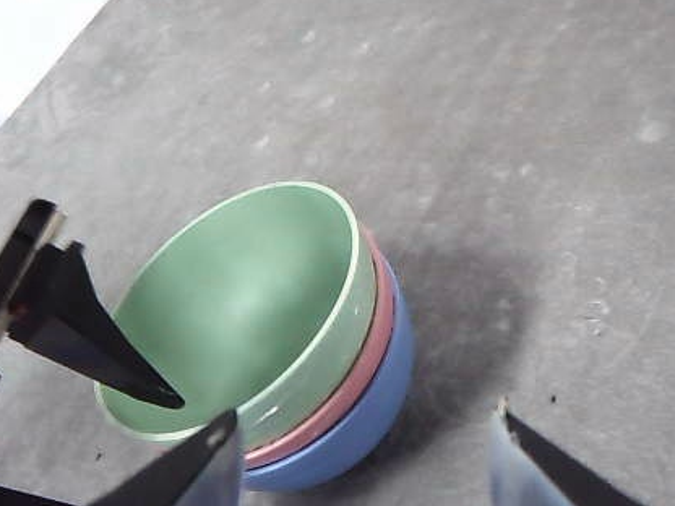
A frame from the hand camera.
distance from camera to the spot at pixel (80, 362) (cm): 33
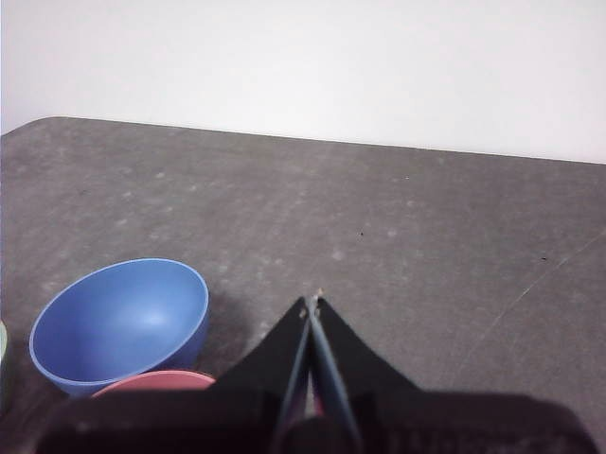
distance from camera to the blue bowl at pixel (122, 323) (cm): 43
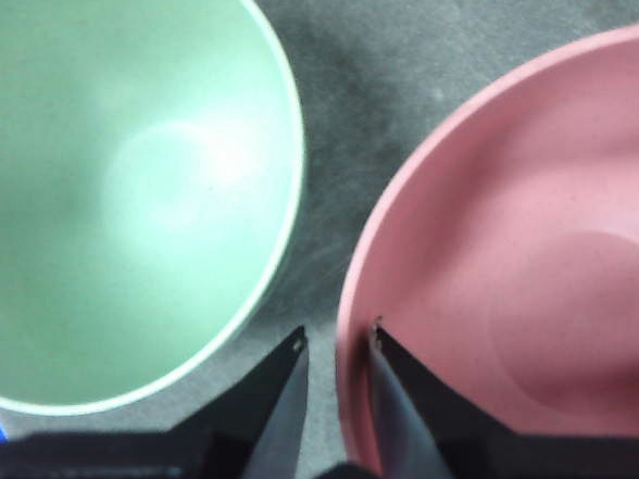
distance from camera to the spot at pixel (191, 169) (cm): 21
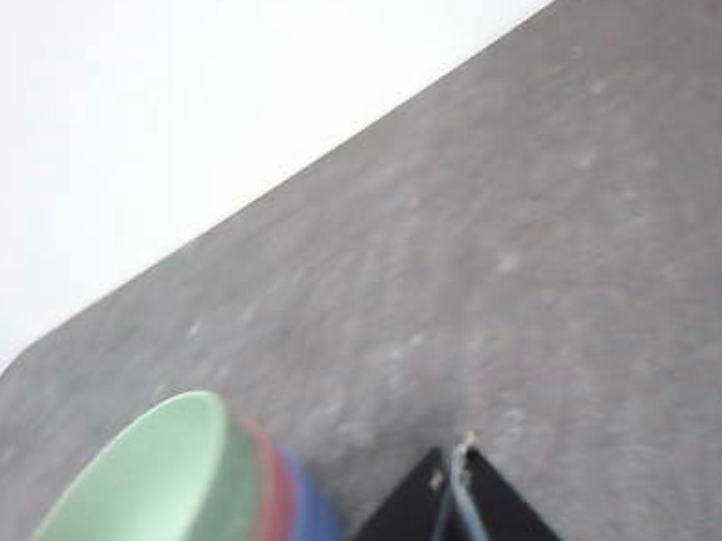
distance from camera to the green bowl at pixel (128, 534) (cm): 44
